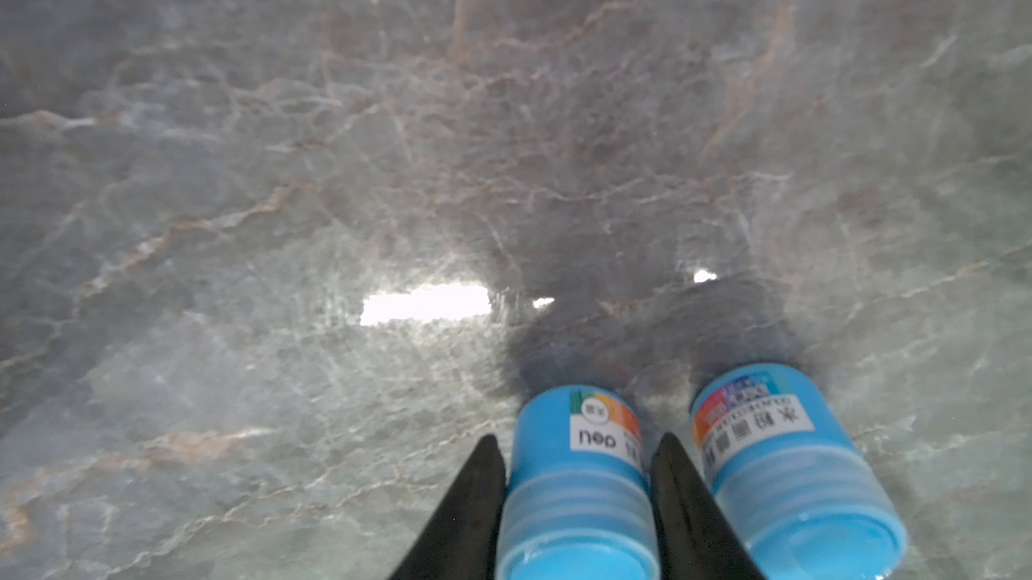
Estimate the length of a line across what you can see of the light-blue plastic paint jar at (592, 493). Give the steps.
Physical size ≈ 2.8 cm
Edge pixels: (506, 493), (648, 493)
Size in the image = 648 − 506 = 142 px
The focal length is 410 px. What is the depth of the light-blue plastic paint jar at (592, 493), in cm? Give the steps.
Depth = focal length × physical size ÷ size in the image = 410 × 2.8 ÷ 142 = 8.1 cm
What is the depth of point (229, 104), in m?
0.075
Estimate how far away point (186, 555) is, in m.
0.137
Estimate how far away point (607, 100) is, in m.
0.075
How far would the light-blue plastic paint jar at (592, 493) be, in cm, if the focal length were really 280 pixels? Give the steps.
Depth = focal length × physical size ÷ size in the image = 280 × 2.8 ÷ 142 = 5.5 cm
